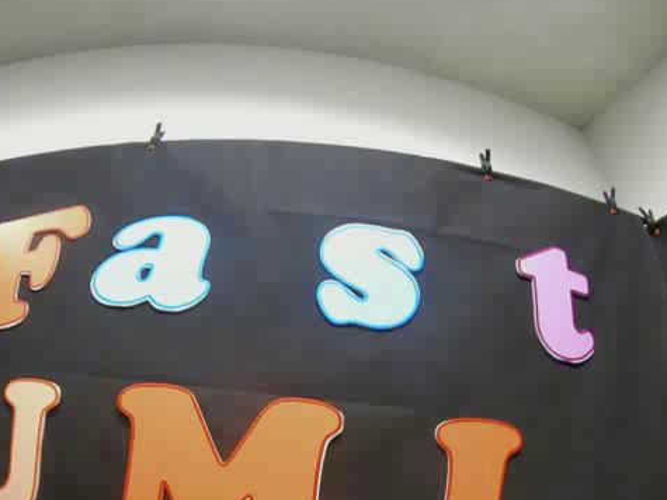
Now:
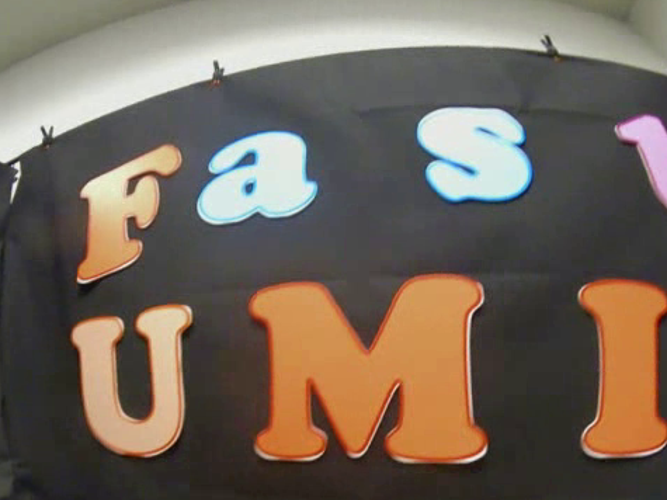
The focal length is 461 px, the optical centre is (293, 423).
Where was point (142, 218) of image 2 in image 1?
[36, 279]
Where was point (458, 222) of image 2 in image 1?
[336, 345]
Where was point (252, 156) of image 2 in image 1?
[156, 239]
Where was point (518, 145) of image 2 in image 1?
[414, 272]
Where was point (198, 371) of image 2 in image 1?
[57, 452]
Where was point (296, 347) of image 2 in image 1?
[156, 448]
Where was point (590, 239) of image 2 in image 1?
[458, 374]
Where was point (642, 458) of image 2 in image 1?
out of view
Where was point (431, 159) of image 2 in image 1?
[326, 277]
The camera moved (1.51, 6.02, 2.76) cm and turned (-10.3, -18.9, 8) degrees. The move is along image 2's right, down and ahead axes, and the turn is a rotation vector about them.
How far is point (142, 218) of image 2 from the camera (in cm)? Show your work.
Match in image 1: (36, 279)
Lens distortion: too large to triangulate
Depth: about 86.7 cm
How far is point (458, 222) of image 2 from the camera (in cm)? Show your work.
Match in image 1: (336, 345)
Lens distortion: too large to triangulate
Depth: about 62.5 cm
